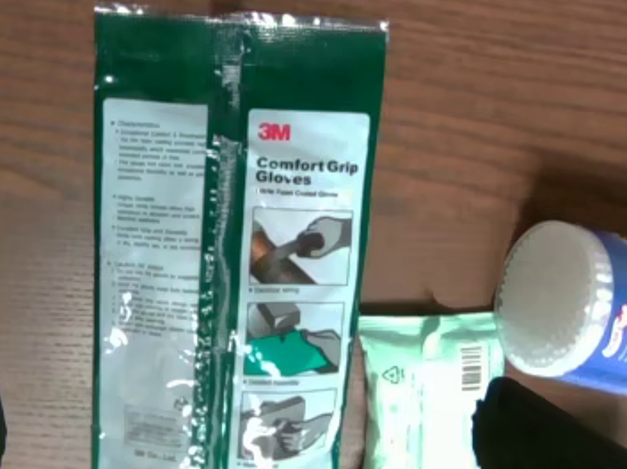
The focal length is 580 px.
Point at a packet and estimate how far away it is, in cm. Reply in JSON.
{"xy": [240, 95], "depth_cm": 27.6}
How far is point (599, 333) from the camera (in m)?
0.24
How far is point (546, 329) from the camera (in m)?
0.27
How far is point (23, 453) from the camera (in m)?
0.31
